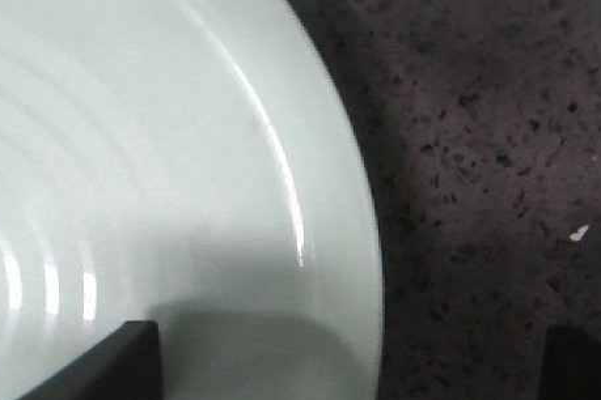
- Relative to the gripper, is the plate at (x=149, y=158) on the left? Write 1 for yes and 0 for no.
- 1
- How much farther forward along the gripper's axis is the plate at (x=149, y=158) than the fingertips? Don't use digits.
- two centimetres
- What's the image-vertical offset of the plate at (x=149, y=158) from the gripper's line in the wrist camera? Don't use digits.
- up three centimetres
